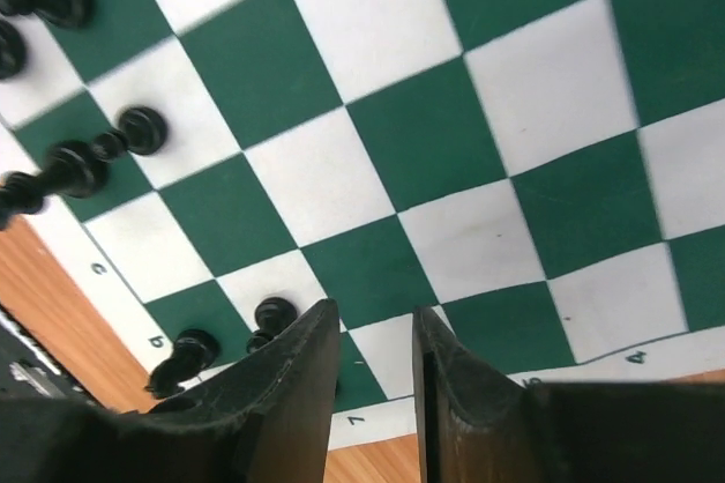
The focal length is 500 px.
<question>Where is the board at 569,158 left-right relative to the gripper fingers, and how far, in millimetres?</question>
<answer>Right: 57 millimetres</answer>
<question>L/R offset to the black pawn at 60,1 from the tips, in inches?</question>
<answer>Left: 3.4 inches</answer>
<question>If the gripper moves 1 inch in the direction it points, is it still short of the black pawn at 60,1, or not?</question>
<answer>Yes</answer>
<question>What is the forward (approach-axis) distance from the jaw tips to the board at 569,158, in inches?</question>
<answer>About 1.2 inches</answer>
